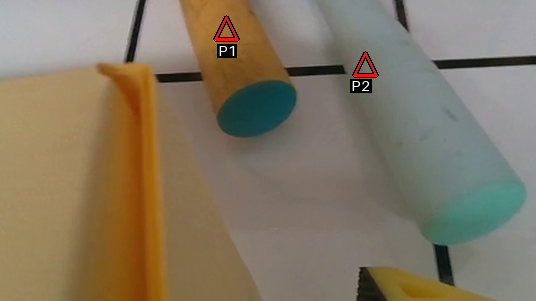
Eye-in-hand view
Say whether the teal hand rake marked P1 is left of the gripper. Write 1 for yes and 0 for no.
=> 1
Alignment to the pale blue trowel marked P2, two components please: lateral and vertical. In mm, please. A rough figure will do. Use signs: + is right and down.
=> [+25, -26]
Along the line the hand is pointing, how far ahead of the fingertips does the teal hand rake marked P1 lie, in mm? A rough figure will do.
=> 77
